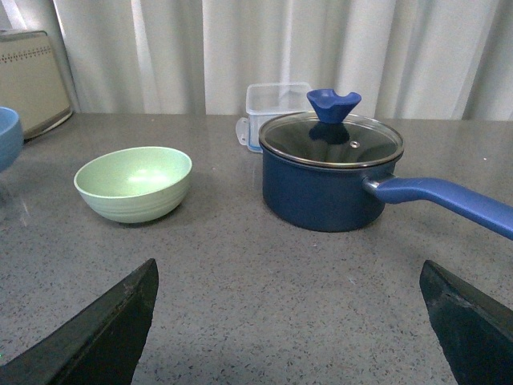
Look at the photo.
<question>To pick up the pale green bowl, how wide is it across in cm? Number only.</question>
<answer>12.4</answer>
